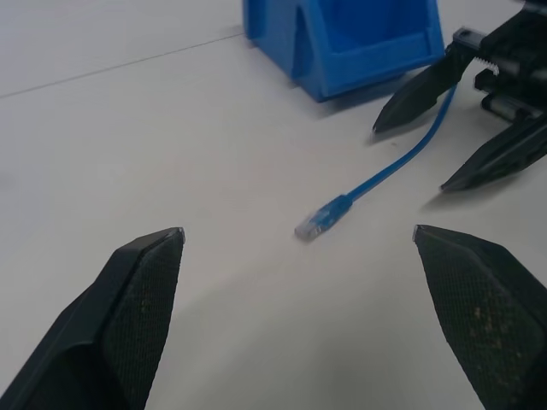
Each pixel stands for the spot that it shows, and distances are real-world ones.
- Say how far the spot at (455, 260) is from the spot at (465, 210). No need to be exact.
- 15 centimetres
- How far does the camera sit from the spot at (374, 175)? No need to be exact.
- 23 centimetres
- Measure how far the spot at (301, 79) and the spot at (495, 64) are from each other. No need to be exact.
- 14 centimetres
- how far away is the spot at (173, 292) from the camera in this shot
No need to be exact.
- 9 centimetres
